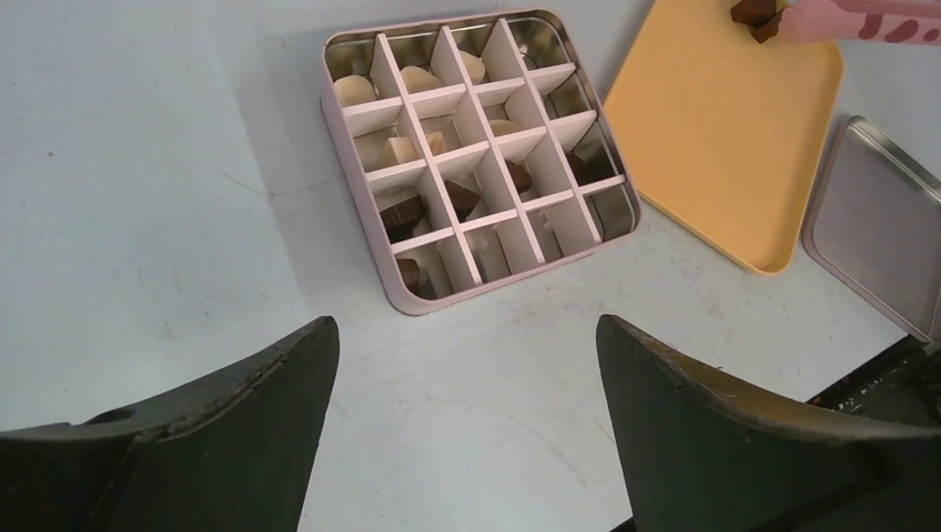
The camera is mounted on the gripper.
(1) If a tool sits on the right side of the chocolate at (403, 215) in the camera's view and pushes it sideways, will the chocolate at (403, 215) move away from the gripper? Return JSON.
Solution: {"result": "yes"}
(2) Relative to the yellow tray at (720, 102), is the camera's pointing error a rightward one? Return JSON.
Solution: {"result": "no"}
